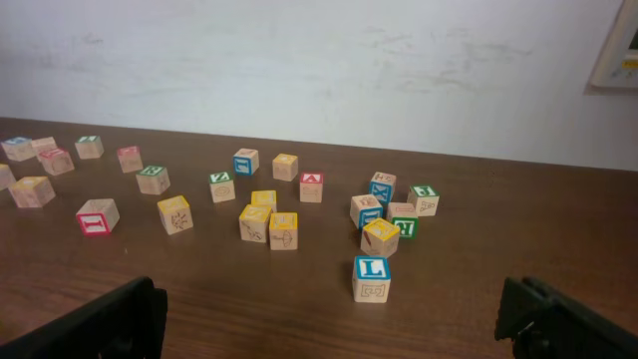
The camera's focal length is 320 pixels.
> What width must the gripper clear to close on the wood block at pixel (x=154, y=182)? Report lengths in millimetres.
41
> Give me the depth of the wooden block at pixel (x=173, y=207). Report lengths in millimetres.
380
